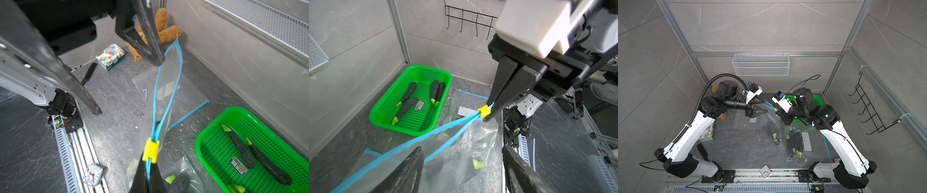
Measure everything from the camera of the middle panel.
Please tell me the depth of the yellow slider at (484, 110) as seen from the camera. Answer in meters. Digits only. 0.130
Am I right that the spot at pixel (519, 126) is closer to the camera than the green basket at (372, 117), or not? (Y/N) N
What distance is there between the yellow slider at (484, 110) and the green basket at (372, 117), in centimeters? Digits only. 48.5
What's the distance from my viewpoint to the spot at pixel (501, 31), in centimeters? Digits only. 6.7
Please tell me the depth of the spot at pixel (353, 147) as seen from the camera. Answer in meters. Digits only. 0.433
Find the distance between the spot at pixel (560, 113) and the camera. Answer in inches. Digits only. 27.0
